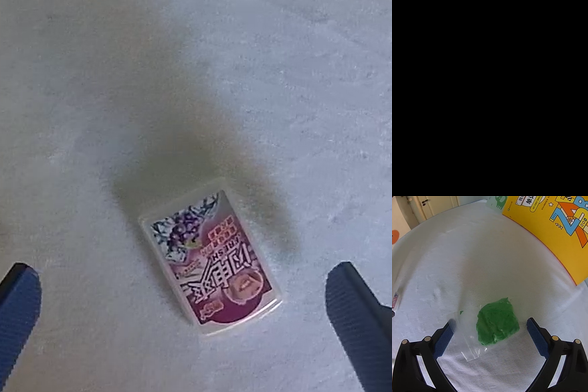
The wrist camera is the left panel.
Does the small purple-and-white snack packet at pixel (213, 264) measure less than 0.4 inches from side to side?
no
